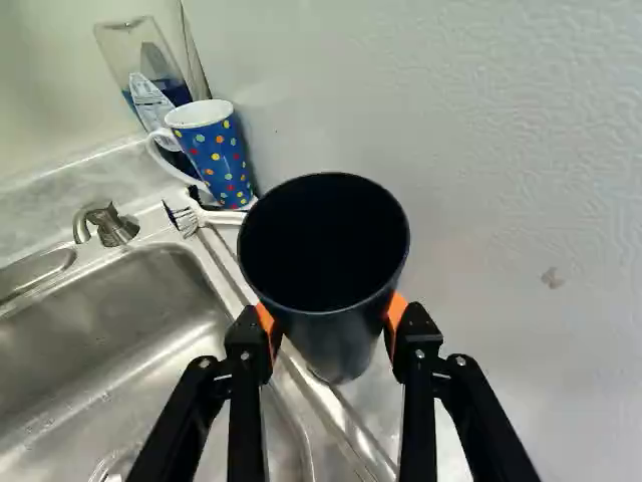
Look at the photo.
### what's the real distance the dotted blue mug located at x=216, y=151 to the surface at x=272, y=326
In cm, please. Number only.
27.7

### For this image, is the surface at x=237, y=214 less than 90 cm away from the camera? Reply YES or NO.
YES

### The dotted blue mug located at x=216, y=151 — depth (cm)? Number only.
32.0

### As seen in the photo, which lies farther from the camera: the brush located at x=201, y=216 or the surface at x=534, y=113?
brush located at x=201, y=216

